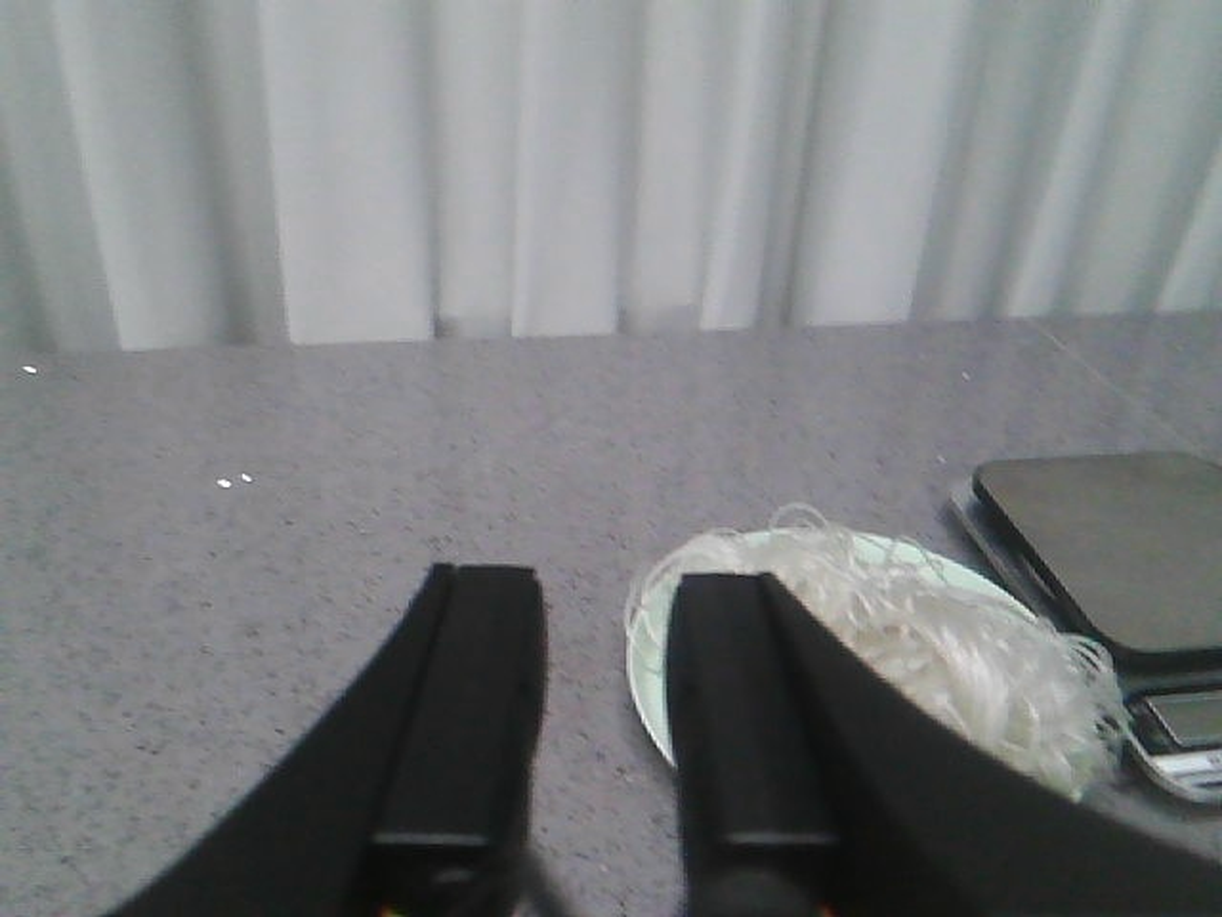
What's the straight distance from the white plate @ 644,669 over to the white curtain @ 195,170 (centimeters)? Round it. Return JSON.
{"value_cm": 49}
